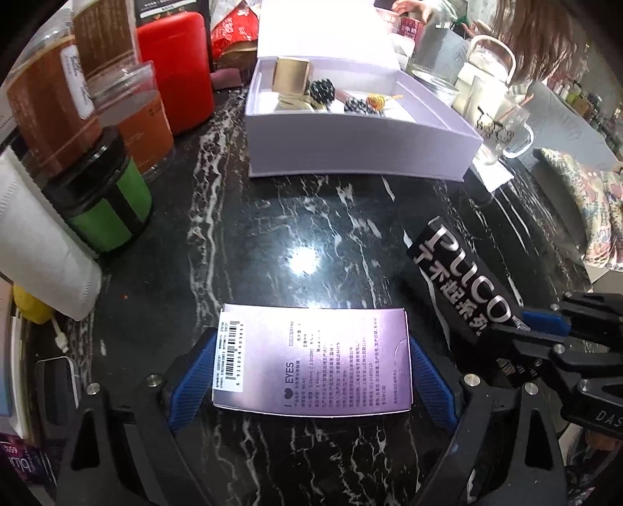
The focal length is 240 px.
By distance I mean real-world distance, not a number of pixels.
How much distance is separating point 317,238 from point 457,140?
16.1 centimetres

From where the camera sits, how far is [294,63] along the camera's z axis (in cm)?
18.7

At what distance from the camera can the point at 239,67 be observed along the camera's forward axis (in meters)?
0.275

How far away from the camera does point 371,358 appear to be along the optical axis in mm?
103

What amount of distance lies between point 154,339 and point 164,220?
0.094 metres

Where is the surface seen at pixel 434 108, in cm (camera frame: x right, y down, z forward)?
(15.7, -19.5, 22.4)

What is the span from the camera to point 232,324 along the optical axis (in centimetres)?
11.0

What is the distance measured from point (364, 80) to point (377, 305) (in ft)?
1.140

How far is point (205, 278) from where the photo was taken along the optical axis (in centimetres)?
14.1

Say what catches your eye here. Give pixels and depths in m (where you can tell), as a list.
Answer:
- purple carton (312,366): 0.101 m
- gold card (293,74): 0.196 m
- white tube (35,241)
- green-banded black jar (105,202)

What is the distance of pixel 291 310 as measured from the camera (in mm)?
113

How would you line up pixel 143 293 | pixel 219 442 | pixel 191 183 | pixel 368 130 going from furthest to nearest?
1. pixel 191 183
2. pixel 368 130
3. pixel 143 293
4. pixel 219 442

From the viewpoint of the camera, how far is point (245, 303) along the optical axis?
13.6 centimetres

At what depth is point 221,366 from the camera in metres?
0.099

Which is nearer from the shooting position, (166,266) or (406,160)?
(166,266)

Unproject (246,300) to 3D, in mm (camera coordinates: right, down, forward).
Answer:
(-38, 22, 137)

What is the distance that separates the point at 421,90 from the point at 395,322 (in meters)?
0.314

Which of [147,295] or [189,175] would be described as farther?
[189,175]
